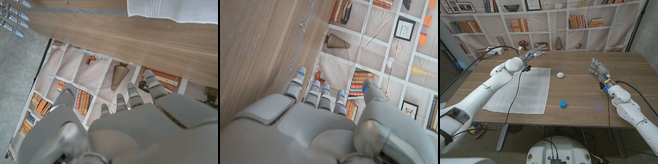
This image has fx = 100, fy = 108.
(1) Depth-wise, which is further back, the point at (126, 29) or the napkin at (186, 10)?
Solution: The point at (126, 29)
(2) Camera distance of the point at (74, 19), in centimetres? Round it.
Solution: 36 centimetres
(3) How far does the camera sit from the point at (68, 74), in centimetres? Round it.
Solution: 62 centimetres
